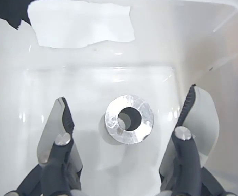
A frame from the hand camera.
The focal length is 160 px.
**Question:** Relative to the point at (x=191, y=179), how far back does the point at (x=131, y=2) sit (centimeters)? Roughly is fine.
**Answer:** Approximately 3 cm

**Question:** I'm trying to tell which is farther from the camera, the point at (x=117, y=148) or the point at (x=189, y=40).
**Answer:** The point at (x=117, y=148)

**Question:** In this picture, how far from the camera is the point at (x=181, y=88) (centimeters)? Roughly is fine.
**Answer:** Approximately 18 cm

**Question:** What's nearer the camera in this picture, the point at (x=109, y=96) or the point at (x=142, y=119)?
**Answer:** The point at (x=142, y=119)

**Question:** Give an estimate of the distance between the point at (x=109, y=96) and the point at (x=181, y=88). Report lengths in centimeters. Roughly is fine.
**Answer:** Approximately 8 cm

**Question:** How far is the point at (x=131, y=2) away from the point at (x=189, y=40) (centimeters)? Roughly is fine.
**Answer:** Approximately 7 cm

